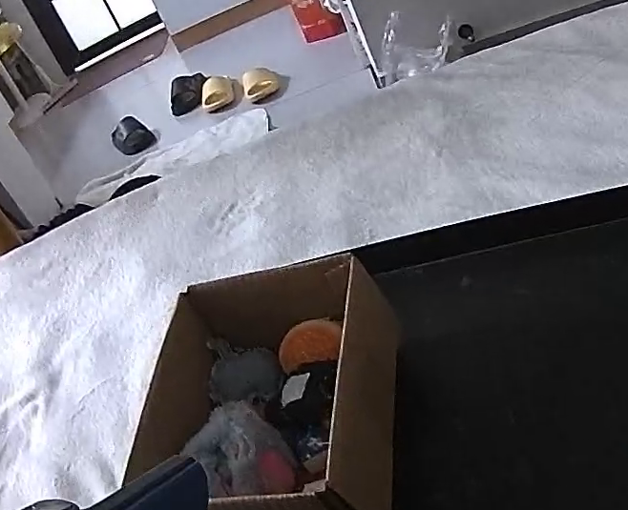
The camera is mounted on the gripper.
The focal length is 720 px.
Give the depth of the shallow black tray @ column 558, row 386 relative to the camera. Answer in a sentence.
The shallow black tray @ column 558, row 386 has a depth from the camera of 441 mm.
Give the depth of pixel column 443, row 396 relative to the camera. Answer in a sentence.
Pixel column 443, row 396 has a depth from the camera of 477 mm.
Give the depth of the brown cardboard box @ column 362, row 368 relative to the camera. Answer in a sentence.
The brown cardboard box @ column 362, row 368 has a depth from the camera of 434 mm.
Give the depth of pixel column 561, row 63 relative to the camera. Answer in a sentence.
Pixel column 561, row 63 has a depth from the camera of 752 mm.
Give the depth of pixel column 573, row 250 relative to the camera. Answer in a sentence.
Pixel column 573, row 250 has a depth from the camera of 523 mm.
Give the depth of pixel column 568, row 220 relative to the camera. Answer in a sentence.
Pixel column 568, row 220 has a depth from the camera of 532 mm.
